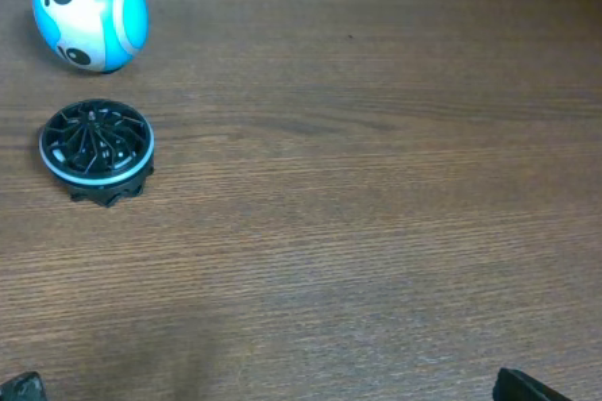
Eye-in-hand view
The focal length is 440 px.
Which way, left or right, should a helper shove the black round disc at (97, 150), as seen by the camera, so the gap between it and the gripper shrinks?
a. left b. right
b.
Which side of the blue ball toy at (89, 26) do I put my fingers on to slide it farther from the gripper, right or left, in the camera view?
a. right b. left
a.
